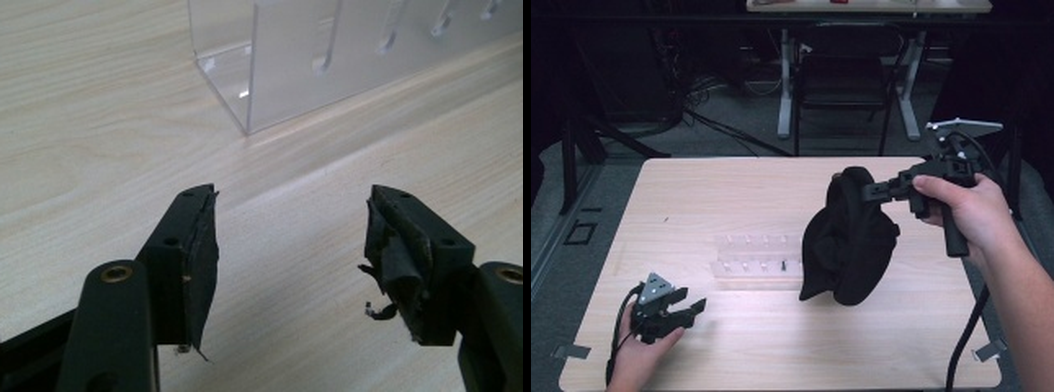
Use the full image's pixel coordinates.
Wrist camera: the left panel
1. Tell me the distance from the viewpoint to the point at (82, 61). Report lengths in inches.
It's roughly 8.0 inches from the lens.
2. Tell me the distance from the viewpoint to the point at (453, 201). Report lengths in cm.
Its depth is about 17.2 centimeters.
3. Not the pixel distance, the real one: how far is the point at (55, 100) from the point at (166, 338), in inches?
About 6.4 inches, straight-line.
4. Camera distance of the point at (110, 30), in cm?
Roughly 21.9 centimeters from the viewpoint.
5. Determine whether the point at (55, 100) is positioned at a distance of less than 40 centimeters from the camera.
yes
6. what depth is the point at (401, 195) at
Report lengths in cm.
It's 9.7 centimeters away.
